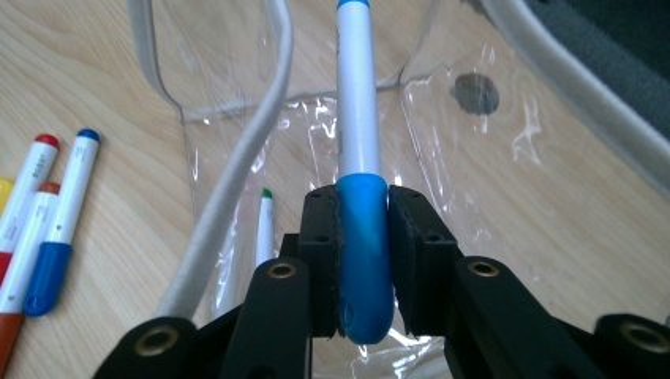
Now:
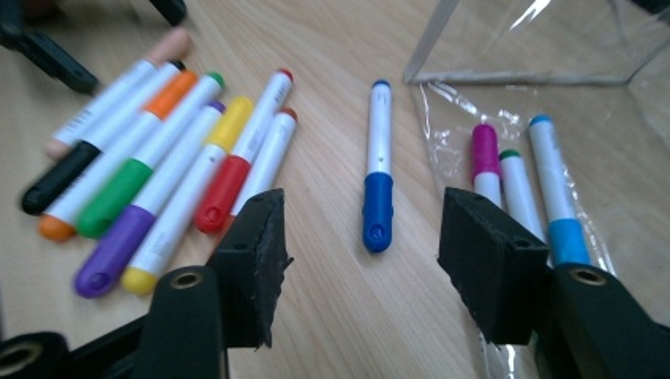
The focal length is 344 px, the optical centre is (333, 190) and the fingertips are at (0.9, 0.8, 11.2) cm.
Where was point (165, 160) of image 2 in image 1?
out of view
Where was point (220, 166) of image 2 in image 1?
out of view
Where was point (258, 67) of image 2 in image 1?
[24, 126]
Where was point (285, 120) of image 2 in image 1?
[42, 199]
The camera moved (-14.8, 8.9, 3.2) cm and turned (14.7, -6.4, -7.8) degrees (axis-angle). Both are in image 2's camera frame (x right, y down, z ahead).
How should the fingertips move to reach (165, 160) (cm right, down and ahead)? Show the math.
Match in image 1: out of view, so can't triangulate
Depth ≈ 20.0 cm
Right of the camera = (x - centre x) * depth / focal length = (165 - 333) * 20.0 / 344 = -9.8 cm
Down from the camera = (y - centre y) * depth / focal length = (160 - 190) * 20.0 / 344 = -1.7 cm
From the fingertips = (right, down, depth) - fingertips = (-9.8, -1.7, 20.0) - (0.9, 0.8, 11.2) = (-10.7, -2.5, 8.8) cm
If I closed now, would that point be between the fingertips? no
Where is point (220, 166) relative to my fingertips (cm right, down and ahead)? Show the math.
Match in image 1: out of view, so can't triangulate
Depth ≈ 20.0 cm
Right of the camera = (x - centre x) * depth / focal length = (220 - 333) * 20.0 / 344 = -6.6 cm
Down from the camera = (y - centre y) * depth / focal length = (166 - 190) * 20.0 / 344 = -1.4 cm
From the fingertips = (right, down, depth) - fingertips = (-6.6, -1.4, 20.0) - (0.9, 0.8, 11.2) = (-7.5, -2.2, 8.8) cm
If I closed now, would that point be between the fingertips? no
